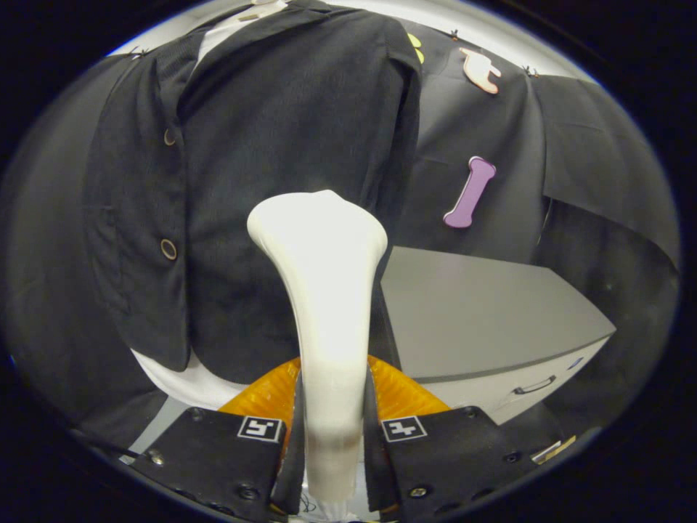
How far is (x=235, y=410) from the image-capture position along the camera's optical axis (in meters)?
0.066

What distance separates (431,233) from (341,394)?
66.8 centimetres

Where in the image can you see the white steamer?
(321,290)

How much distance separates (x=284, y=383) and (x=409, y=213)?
628 mm

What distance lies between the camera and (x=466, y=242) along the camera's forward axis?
27.68 inches

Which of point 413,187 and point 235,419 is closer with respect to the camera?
point 235,419

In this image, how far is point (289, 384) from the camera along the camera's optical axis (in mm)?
95

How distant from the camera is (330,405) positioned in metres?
0.088

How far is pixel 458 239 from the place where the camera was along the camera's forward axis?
27.35 inches

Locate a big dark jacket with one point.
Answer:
[274,182]

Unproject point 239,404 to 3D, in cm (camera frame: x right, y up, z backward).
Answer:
(-4.5, -6.9, -7.1)

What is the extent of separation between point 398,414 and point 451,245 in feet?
2.361

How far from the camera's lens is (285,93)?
0.136 metres

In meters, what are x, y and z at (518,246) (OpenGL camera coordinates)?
(0.642, 0.067, -0.705)

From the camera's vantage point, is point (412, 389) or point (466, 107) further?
point (466, 107)

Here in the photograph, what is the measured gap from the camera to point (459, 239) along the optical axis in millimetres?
695

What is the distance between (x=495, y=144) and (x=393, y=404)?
2.415 ft

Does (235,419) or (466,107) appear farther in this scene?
(466,107)

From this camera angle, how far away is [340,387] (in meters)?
0.094
